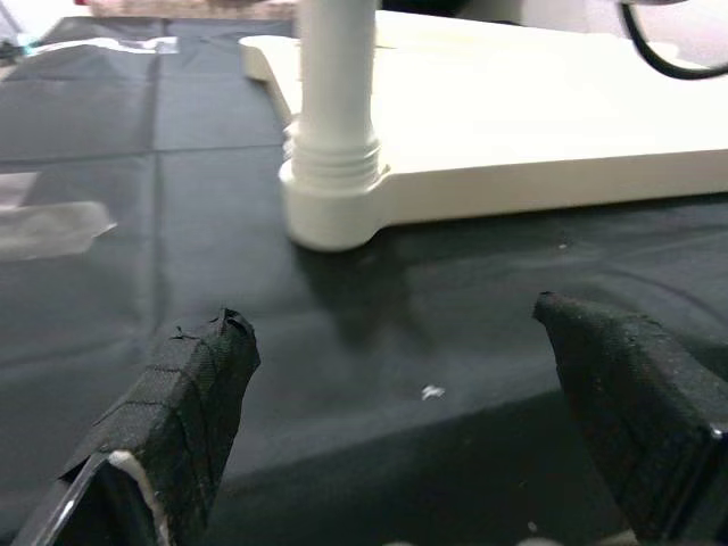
If I'm looking through this camera, how far away is point [328, 247]? Answer in inches. ~10.0 inches
Quick one: depth of point [100, 389]? Answer in inches. ~6.7 inches
what depth is point [322, 491] at
Answer in inches. ~6.1 inches
Is point [147, 281] at a shallower depth than point [457, 521]? No
Does the camera see point [192, 484] from a shorter distance than point [198, 178]? Yes
What's the distance between point [100, 389] and point [322, 491]? Answer in inches. ~3.5 inches
